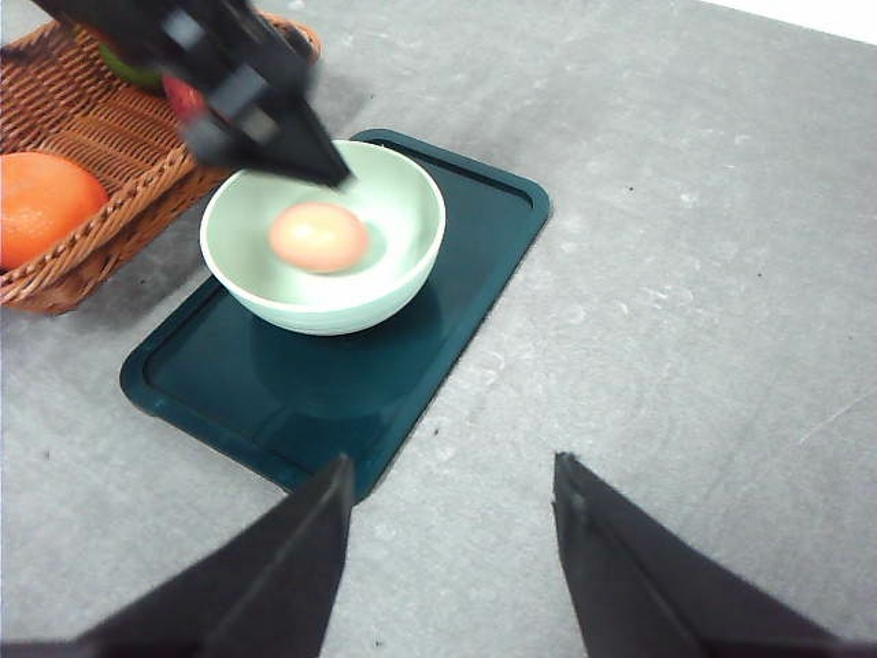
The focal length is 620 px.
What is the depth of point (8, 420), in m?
0.342
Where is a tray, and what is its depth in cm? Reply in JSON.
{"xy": [281, 400], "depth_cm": 34.6}
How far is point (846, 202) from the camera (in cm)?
44.7
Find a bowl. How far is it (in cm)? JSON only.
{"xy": [388, 192], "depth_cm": 38.4}
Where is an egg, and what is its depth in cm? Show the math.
Location: (321, 239)
Edges: (269, 237), (367, 237)
Size in the image = 367 - 269 = 98 px
Actual size ~ 5.9 cm
Depth = focal length * actual size / size in the image = 620 * 5.9 / 98 = 37.3 cm
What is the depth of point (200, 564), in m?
0.083
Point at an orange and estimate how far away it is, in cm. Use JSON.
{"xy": [50, 195], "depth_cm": 35.4}
